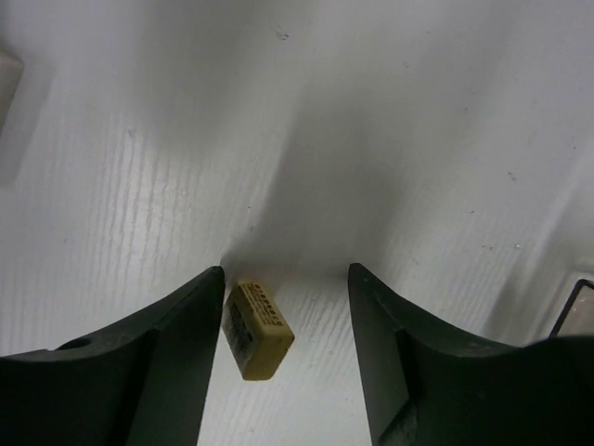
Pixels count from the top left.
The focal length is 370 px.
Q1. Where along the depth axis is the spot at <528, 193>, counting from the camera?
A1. about 14.0 cm

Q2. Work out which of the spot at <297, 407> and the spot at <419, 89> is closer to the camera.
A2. the spot at <419, 89>

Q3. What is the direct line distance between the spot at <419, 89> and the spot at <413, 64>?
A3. about 0.9 cm

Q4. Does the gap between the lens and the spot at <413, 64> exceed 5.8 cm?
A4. yes

